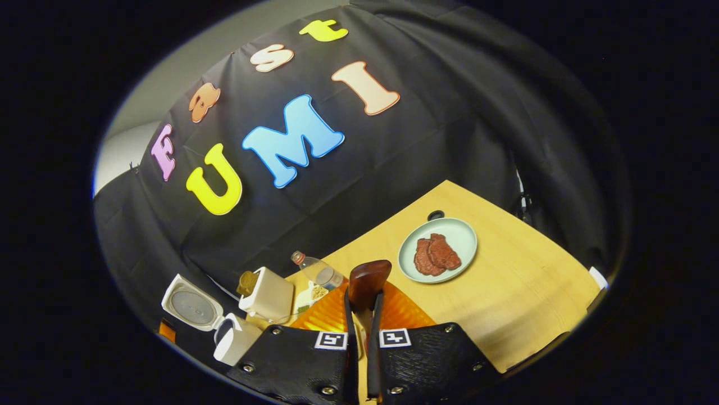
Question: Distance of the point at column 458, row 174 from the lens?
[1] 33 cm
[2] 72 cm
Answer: [2] 72 cm

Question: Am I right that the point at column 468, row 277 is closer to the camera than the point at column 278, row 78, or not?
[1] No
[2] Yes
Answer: [2] Yes

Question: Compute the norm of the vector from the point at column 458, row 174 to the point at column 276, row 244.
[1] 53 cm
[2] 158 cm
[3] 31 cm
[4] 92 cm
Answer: [4] 92 cm

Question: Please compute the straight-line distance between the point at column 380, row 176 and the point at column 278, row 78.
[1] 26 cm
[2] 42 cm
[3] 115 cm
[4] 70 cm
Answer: [4] 70 cm

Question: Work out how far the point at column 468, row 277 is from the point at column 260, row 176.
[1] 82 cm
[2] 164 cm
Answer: [1] 82 cm

